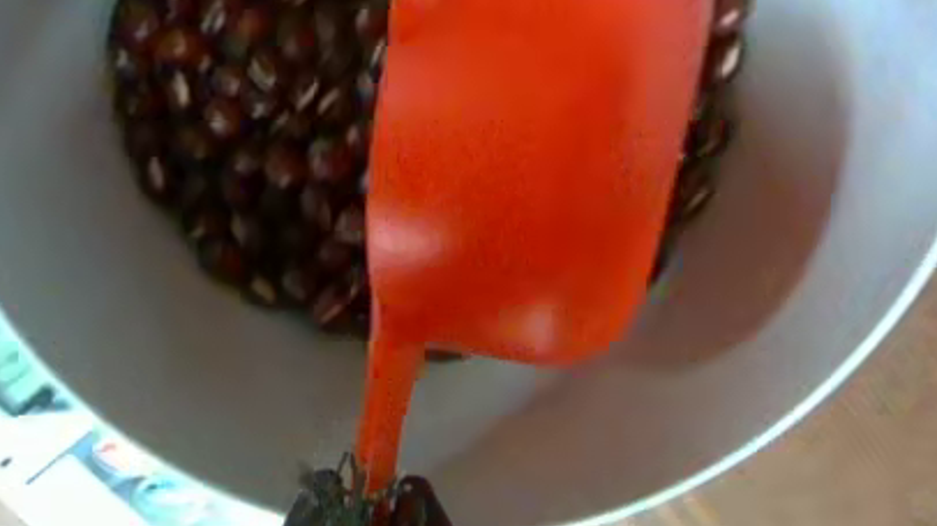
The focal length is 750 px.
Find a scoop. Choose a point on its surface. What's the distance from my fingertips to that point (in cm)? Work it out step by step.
Where the fingertips would meet: at (379, 512), depth ≈ 9.5 cm
Scoop: at (550, 17), depth ≈ 8.7 cm
Forward = object depth − fingertip depth = 8.7 − 9.5 = -0.8 cm
Right of the fingertips ≈ 2.0 cm
Down from the fingertips ≈ -6.1 cm
Straight-line distance = √(forward² + right² + down²) = √((-0.8)² + 2.0² + (-6.1)²) = 6.5 cm
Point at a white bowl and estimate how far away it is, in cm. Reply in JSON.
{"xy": [626, 444], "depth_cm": 11.4}
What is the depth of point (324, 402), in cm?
13.1
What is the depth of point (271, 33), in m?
0.133
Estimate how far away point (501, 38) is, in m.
0.086
